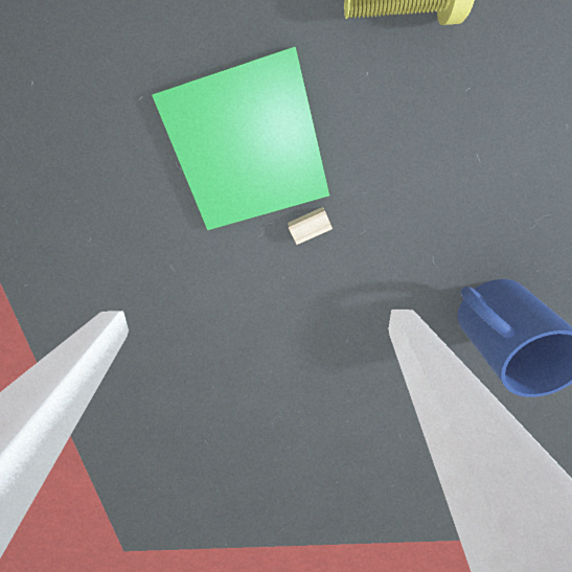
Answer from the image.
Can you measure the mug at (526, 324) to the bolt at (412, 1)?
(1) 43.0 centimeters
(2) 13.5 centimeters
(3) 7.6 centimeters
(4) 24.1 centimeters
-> 4
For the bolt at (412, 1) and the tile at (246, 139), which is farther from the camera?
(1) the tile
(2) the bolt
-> 1
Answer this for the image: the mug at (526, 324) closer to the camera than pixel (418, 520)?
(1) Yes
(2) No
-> 1
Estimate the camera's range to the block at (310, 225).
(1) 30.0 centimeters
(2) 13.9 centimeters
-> 1
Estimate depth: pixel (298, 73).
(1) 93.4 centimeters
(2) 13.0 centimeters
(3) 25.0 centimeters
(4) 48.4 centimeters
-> 3
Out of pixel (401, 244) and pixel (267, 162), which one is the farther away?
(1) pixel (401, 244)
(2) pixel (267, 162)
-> 1
